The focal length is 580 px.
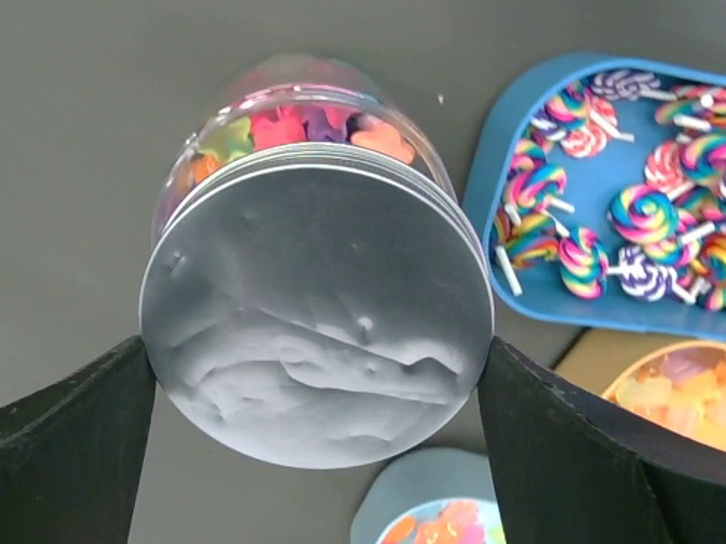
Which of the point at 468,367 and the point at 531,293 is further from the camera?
the point at 531,293

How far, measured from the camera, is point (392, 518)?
0.925 feet

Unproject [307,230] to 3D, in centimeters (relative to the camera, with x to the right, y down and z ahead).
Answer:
(-1.2, -0.9, 12.2)

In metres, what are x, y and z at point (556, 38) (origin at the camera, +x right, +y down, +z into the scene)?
(0.077, -0.092, 0.232)

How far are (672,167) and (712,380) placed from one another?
12.6cm

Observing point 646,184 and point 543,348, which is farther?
point 543,348

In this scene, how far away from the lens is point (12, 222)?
238 mm

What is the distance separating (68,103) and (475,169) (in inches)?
6.47

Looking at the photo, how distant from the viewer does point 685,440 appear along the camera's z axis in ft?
0.287

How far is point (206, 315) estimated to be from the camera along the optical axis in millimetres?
128

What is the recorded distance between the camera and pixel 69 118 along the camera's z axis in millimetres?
223

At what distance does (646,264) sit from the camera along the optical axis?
259 millimetres

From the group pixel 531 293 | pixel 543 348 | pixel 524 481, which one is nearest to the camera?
pixel 524 481

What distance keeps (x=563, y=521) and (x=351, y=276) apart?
62 mm

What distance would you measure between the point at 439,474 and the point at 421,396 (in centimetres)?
17.1

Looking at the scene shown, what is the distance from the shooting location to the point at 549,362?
0.300 m

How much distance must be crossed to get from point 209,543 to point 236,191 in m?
0.283

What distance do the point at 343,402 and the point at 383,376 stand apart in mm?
12

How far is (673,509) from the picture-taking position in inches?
2.64

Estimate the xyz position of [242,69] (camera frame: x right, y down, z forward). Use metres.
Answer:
(-0.047, -0.079, 0.223)

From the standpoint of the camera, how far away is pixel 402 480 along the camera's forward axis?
29.7 cm

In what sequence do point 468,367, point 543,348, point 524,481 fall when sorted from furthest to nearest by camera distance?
point 543,348
point 468,367
point 524,481

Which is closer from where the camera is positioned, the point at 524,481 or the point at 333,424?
the point at 524,481
